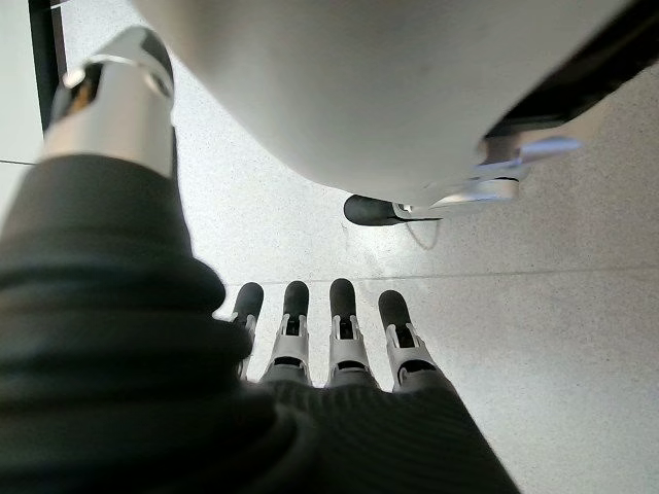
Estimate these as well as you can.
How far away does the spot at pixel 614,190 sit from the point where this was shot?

I'd estimate 56.1 cm.

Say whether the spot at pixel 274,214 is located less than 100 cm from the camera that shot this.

yes

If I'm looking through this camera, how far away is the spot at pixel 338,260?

65.2 cm.

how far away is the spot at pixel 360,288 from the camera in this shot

Approximately 64.7 cm.

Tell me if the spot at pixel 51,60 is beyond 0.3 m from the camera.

yes

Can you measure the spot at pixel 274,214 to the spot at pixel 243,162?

Roughly 12.7 cm.

